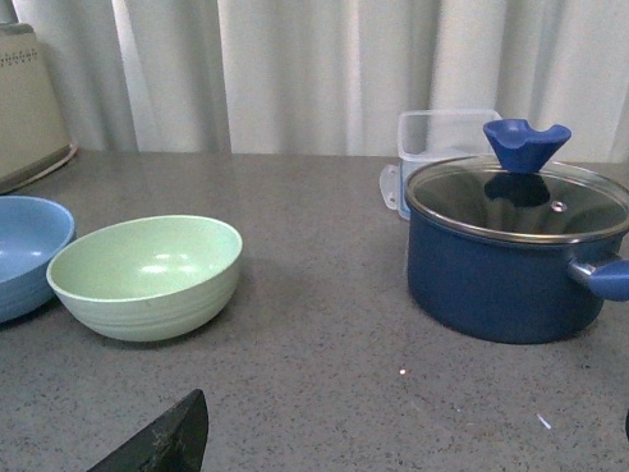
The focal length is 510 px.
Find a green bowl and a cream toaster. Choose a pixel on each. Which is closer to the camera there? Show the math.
Green bowl: at (148, 278), depth ≈ 43.1 cm
Cream toaster: at (12, 131), depth ≈ 65.5 cm
Compare the depths: 43.1 < 65.5
Closer: green bowl
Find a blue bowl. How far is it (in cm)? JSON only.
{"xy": [9, 236], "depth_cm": 46.2}
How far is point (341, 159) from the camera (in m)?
0.767
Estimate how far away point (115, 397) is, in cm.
32.6
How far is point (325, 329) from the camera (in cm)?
39.1
